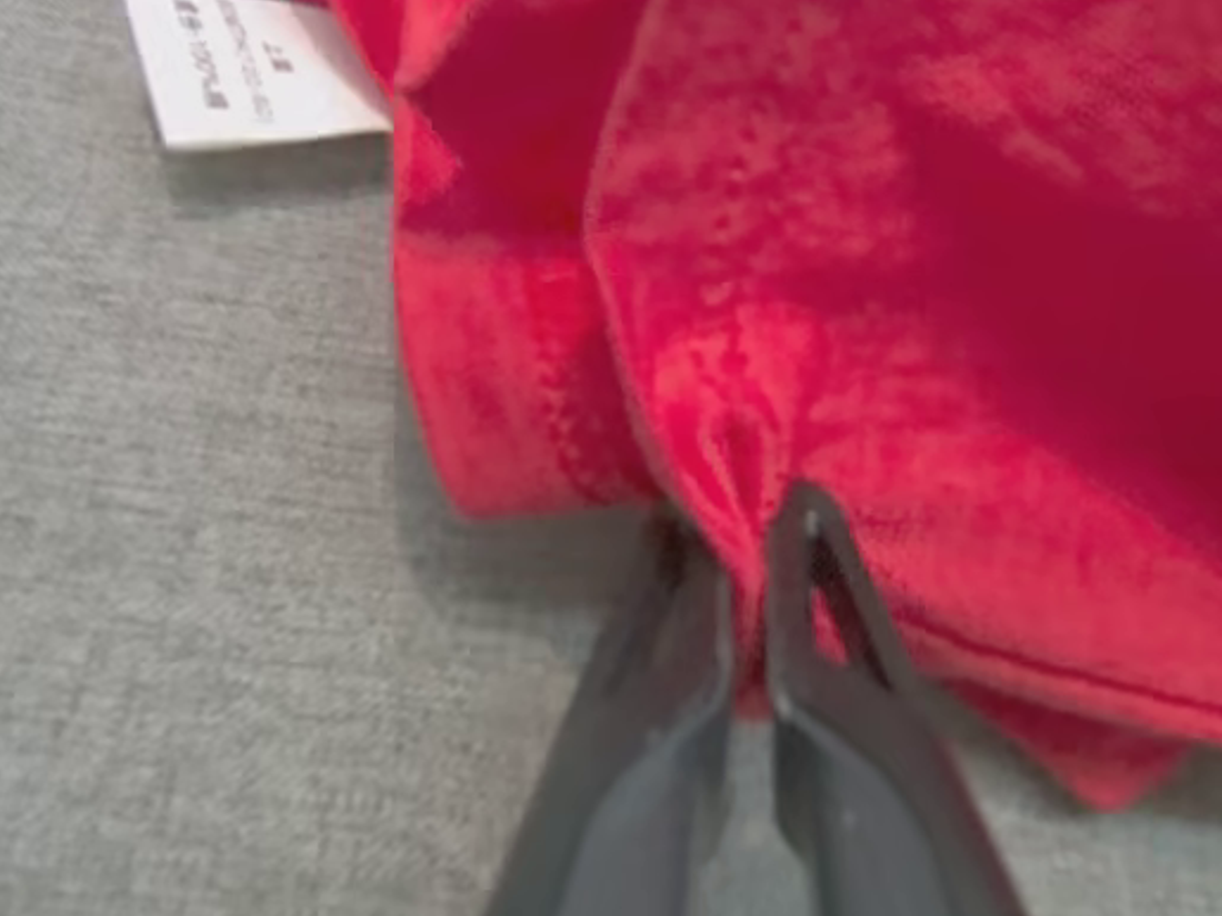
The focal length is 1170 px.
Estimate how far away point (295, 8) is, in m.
0.159
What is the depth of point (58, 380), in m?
0.120
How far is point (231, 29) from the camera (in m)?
0.151
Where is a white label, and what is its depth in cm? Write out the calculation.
Pixel: (240, 65)
Endpoints: (139, 68), (352, 47)
Size in the image = sqrt((352 - 139)**2 + (68 - 47)**2) = 214 px
Real size ~ 2.6 cm
Depth = focal length * real size / size in the image = 1170 * 2.6 / 214 = 14.2 cm
